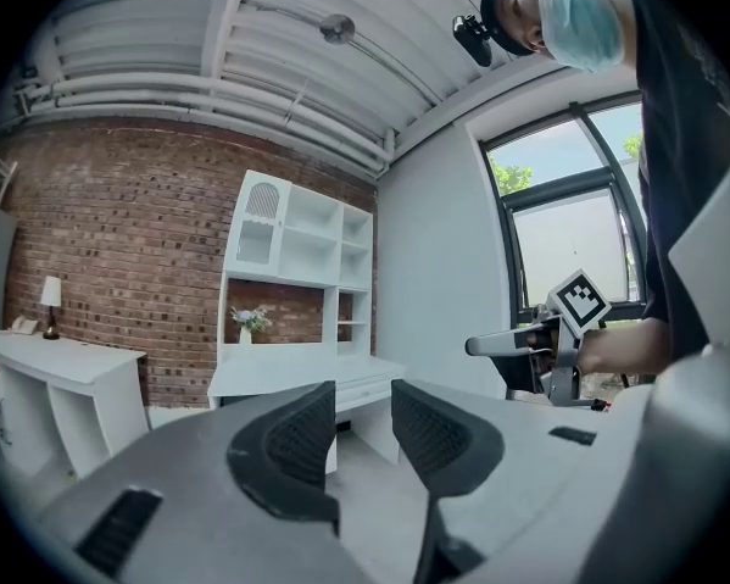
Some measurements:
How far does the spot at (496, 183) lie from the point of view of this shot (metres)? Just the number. 1.19
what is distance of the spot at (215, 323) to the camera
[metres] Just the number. 1.05
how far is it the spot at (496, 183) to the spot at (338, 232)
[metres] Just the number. 1.36
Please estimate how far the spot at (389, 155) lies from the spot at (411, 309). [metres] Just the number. 1.49
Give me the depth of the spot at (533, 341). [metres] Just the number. 0.17
